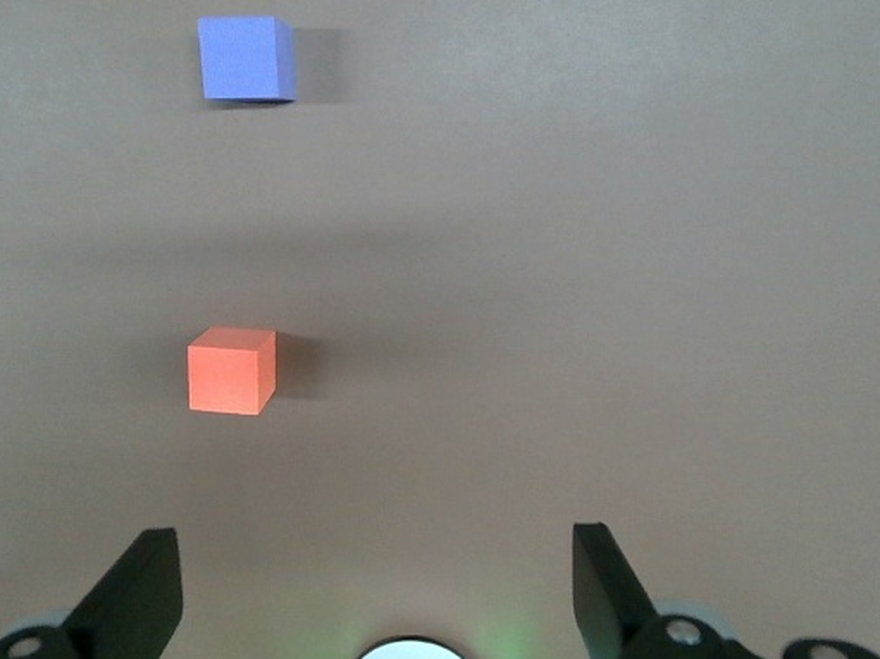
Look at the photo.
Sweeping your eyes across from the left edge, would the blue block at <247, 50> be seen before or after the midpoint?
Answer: before
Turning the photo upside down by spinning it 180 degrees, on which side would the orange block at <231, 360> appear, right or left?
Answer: right
